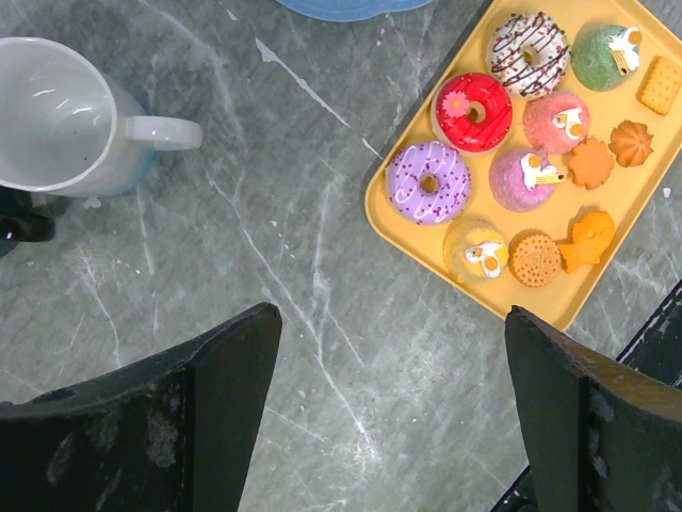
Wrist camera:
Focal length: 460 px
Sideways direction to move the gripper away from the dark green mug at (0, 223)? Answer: right
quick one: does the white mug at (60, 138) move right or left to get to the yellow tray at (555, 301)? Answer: right
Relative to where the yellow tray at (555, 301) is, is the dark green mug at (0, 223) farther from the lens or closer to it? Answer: closer
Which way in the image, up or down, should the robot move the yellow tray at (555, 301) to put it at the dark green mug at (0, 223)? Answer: up
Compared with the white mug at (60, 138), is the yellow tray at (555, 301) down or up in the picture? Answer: down
